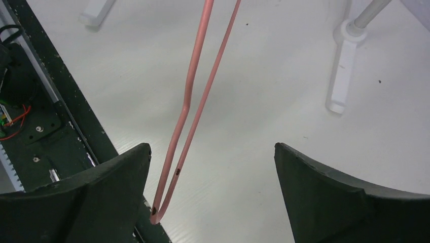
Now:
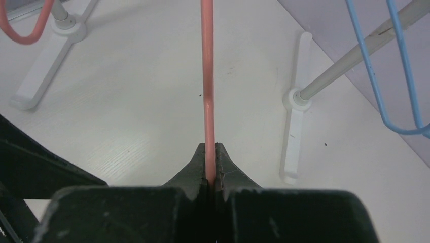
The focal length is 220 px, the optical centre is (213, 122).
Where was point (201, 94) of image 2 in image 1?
[247, 24]
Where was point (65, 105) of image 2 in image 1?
[123, 26]
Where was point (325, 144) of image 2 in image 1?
[379, 81]
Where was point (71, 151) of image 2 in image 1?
[126, 65]
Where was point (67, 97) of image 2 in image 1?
[124, 20]
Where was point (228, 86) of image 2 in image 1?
[275, 17]
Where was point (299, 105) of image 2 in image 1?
[353, 36]
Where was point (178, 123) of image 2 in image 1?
[224, 48]
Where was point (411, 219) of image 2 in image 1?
out of view
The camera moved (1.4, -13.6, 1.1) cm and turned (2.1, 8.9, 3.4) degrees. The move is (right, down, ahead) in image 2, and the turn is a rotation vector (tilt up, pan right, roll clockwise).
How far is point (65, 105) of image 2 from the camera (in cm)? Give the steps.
Match in image 1: (123, 26)
Lens distortion: small
Without the rotation = (123, 26) rotated by (-2.1, -8.9, -3.4) degrees = (76, 35)
Disparity in y = 35 - 105 = -70 px
Pixels from centre = 35 - 122 = -87 px
Depth = (focal length * move down - pixels from centre * move ahead) / disparity = (220 * (-13.6) - (-87) * 1.1) / (-70) = (-2992 - (-95.7)) / (-70) = -2896.3 / (-70) = 41.4 cm
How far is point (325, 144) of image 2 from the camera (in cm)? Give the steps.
Match in image 1: (379, 81)
Lens distortion: small
Without the rotation = (379, 81) rotated by (-2.1, -8.9, -3.4) degrees = (328, 85)
Disparity in y = 85 - 144 = -59 px
Pixels from centre = 85 - 122 = -37 px
Depth = (focal length * move down - pixels from centre * move ahead) / disparity = (220 * (-13.6) - (-37) * 1.1) / (-59) = (-2992 - (-40.7)) / (-59) = -2951.3 / (-59) = 50.0 cm
